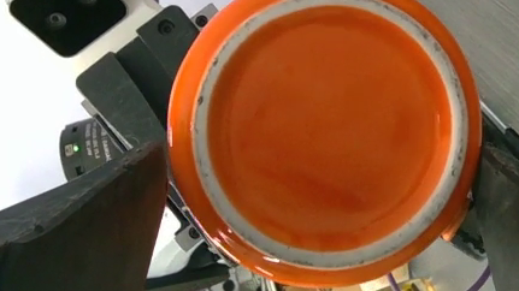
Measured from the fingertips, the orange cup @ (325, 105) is two centimetres away.
